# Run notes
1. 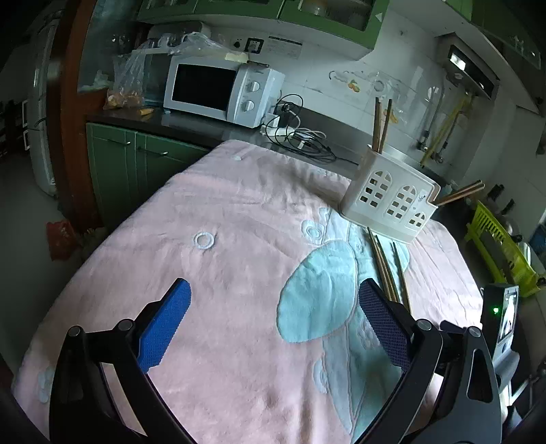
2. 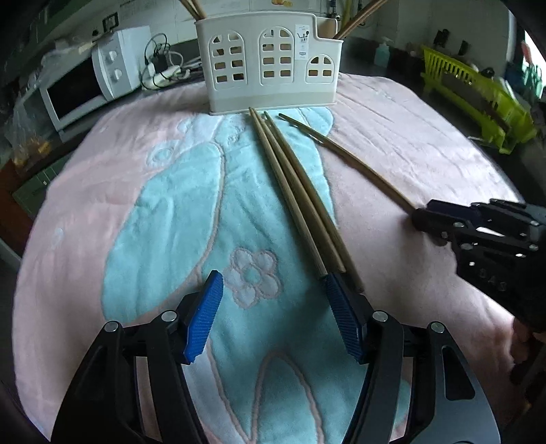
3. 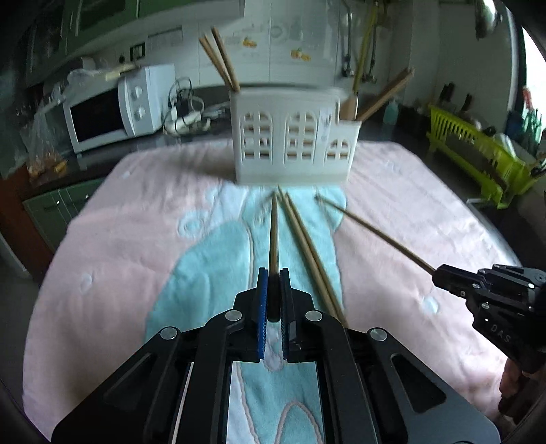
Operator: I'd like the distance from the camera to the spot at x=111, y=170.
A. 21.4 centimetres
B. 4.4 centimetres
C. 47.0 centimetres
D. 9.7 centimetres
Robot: C
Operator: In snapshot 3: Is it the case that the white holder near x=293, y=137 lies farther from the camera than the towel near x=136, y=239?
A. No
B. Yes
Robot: B
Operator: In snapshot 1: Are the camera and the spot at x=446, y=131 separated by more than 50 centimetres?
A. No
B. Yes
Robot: B
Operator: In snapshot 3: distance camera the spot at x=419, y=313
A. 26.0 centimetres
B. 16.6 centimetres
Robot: B
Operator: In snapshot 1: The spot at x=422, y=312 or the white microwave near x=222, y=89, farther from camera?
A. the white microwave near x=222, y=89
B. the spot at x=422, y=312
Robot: A
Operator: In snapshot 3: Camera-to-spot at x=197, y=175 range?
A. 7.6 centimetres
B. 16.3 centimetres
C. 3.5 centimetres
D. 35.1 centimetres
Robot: D
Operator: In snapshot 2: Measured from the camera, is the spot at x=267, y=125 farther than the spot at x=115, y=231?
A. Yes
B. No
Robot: A
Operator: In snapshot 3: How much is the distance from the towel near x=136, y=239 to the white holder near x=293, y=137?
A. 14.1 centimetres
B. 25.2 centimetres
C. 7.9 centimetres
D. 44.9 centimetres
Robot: B
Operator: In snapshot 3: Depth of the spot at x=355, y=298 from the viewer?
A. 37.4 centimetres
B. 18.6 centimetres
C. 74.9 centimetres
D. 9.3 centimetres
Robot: B
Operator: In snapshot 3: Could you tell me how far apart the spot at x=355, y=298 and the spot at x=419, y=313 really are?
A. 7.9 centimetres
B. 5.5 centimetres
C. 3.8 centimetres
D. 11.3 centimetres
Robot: A
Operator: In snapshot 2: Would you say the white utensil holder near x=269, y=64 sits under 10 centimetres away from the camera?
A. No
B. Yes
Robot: A
